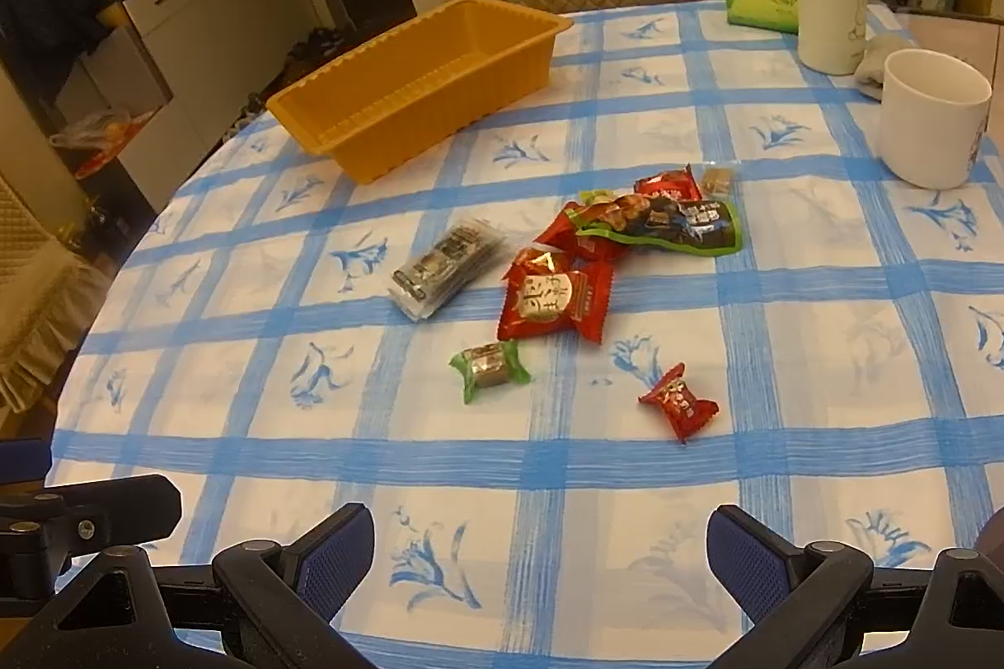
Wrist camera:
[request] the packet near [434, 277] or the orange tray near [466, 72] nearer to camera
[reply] That would be the packet.
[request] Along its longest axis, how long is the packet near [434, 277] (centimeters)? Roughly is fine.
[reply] Around 8 cm long.
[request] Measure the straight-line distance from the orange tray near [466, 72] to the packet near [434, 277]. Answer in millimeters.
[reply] Looks like 214 mm.
